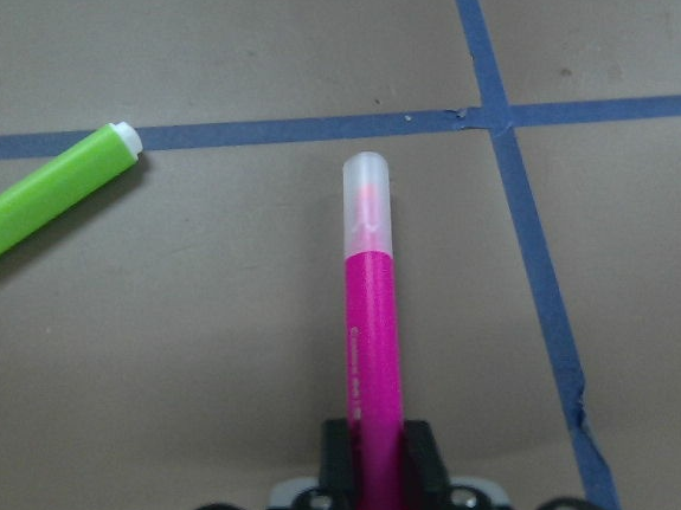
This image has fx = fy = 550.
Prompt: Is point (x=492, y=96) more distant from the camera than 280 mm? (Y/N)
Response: N

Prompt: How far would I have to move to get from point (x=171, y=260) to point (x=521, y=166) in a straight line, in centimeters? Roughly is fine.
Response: 13 cm

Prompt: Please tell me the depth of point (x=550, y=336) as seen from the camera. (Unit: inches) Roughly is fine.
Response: 7 in

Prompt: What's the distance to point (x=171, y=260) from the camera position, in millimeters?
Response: 183 mm

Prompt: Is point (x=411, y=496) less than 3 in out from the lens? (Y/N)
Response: N

